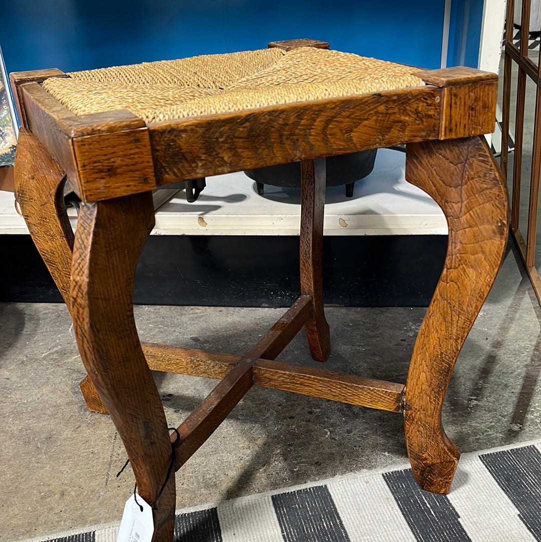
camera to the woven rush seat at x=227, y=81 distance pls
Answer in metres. About 1.02 metres.
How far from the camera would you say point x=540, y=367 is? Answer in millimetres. Roughly 1305 millimetres from the viewpoint.
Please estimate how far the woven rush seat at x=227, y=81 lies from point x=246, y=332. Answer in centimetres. They're about 51 centimetres apart.
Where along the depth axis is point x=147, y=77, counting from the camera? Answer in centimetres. Roughly 103 centimetres.
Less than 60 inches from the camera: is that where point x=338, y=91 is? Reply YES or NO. YES
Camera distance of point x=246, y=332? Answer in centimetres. 144 centimetres.
